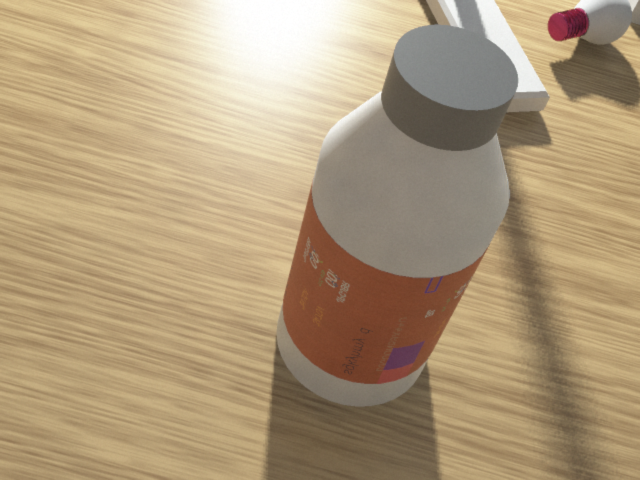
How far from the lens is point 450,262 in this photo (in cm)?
21.6

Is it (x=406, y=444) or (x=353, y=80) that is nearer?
(x=406, y=444)

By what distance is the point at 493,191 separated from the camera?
0.213 metres

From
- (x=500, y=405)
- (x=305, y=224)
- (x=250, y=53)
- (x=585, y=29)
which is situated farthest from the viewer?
(x=585, y=29)

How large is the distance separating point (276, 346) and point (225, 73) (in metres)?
0.136

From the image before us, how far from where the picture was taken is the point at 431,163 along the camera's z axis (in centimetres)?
20.1

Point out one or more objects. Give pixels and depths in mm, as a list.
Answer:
- bulb (592, 21): 403 mm

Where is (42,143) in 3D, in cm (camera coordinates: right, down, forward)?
(-10.5, -3.6, 31.9)

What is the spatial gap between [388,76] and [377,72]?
0.185 m

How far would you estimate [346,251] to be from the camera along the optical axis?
0.220 metres

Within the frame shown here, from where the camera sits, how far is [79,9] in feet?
1.218

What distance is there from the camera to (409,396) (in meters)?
0.279

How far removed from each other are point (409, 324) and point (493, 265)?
9.5 centimetres

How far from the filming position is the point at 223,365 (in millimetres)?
274

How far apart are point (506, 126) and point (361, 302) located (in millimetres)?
172

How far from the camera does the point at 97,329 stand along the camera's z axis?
0.900 feet

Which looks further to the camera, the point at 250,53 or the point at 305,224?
the point at 250,53

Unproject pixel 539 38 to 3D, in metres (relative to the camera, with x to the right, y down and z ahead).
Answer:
(0.108, -0.099, 0.419)
